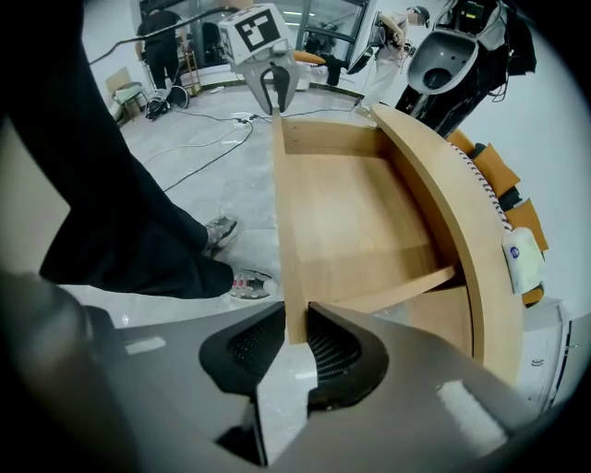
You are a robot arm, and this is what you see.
what depth is the point at 253,177 at
Answer: Approximately 26.1 inches.
Give an estimate of the distance between the point at 294,163 and the point at 254,213.
Answer: Best guess: 14.9 inches.
How far from the camera would you say the point at 259,163 is?
Answer: Looks like 28.0 inches.
